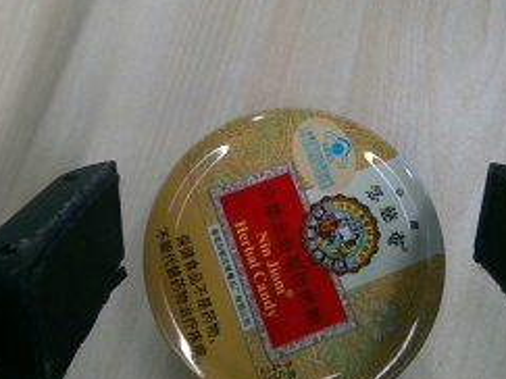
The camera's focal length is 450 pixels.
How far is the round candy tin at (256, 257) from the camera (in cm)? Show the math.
Actual size: about 6.9 cm
Edge pixels: (144, 257), (442, 257)
Apparent size = 442 - 144 = 298 px
Distance = focal length * actual size / apparent size = 450 * 6.9 / 298 = 10.4 cm
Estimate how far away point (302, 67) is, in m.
0.142
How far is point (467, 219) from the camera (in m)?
0.131
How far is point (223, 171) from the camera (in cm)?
10.9
